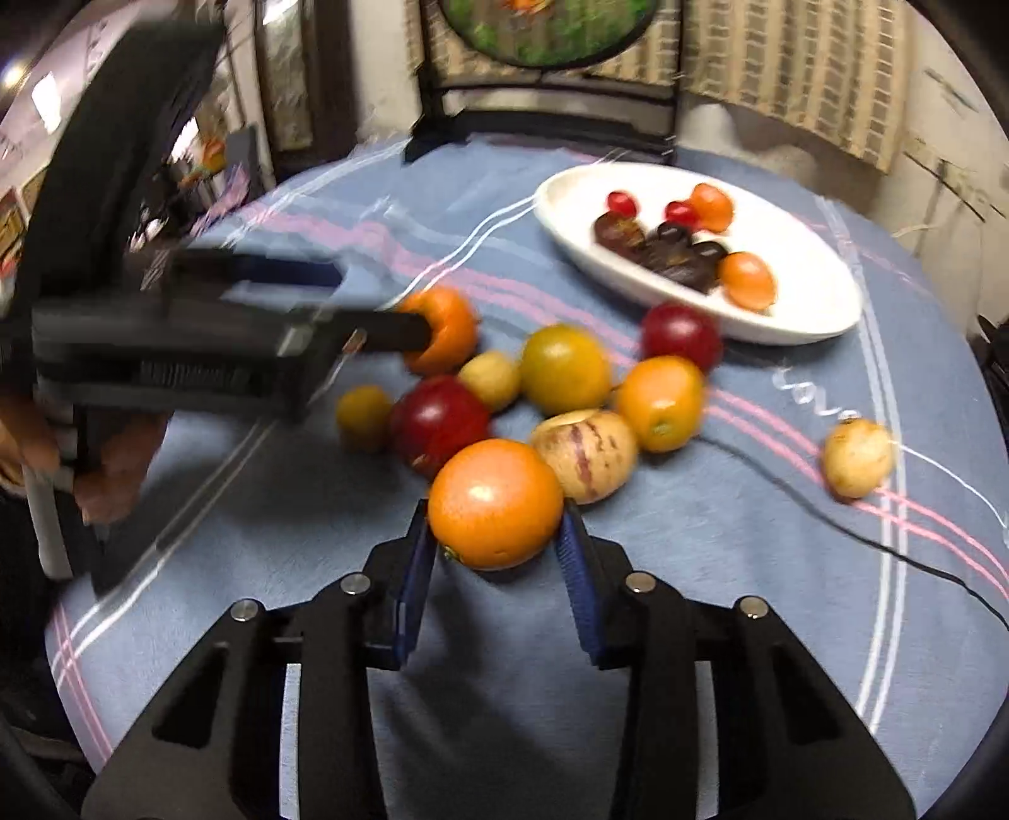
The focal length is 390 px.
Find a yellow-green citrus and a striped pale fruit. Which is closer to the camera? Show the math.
Yellow-green citrus: at (565, 369), depth ≈ 14.7 cm
Striped pale fruit: at (587, 455), depth ≈ 12.0 cm
Comparison: 12.0 < 14.7
Answer: striped pale fruit
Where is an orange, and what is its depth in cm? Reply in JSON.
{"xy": [495, 505], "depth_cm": 10.0}
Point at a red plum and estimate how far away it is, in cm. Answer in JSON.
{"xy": [439, 423], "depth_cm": 13.1}
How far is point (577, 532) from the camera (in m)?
0.099
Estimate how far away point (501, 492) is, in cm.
10.2
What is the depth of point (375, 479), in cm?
15.3
